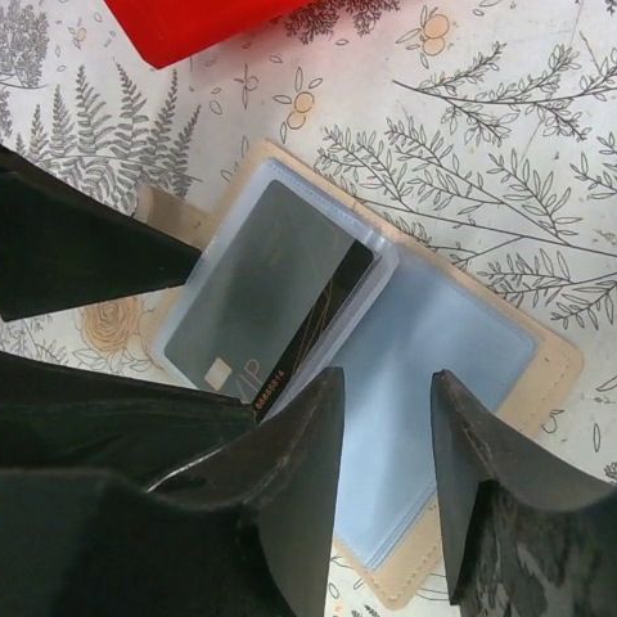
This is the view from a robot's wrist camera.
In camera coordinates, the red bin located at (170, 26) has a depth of 21.8 cm.
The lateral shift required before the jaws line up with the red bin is 8.6 cm to the left.
